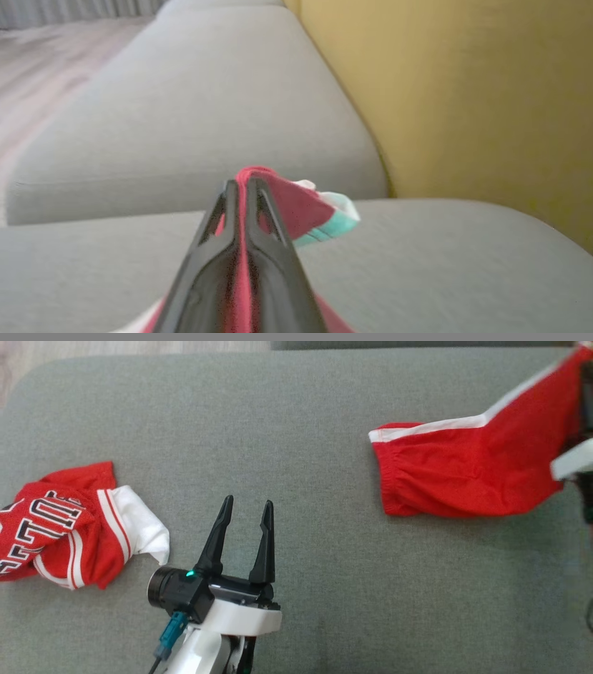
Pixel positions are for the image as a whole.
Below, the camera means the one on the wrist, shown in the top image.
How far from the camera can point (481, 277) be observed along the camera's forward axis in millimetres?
284

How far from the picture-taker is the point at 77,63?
1.962m

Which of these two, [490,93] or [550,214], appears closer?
[490,93]

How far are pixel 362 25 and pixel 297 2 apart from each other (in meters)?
0.839

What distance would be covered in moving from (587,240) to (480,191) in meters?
0.202

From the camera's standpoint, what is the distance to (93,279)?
0.255 metres

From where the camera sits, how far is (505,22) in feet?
1.186

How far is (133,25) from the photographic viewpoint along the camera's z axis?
9.028ft

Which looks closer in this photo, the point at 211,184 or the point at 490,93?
the point at 490,93

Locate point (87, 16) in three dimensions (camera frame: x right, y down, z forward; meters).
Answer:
(-1.967, -1.436, 3.037)

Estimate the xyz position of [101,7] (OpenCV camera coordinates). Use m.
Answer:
(-1.819, -1.502, 3.026)

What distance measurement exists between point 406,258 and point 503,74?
0.224 meters

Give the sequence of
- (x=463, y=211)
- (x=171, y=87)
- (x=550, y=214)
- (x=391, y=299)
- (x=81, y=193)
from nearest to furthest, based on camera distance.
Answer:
1. (x=391, y=299)
2. (x=463, y=211)
3. (x=81, y=193)
4. (x=550, y=214)
5. (x=171, y=87)

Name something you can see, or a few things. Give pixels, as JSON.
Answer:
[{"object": "red garment", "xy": [296, 209]}]

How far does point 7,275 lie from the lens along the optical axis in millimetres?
252

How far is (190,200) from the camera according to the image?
45.2cm

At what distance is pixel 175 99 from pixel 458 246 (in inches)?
17.83

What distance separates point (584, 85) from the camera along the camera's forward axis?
0.393 m
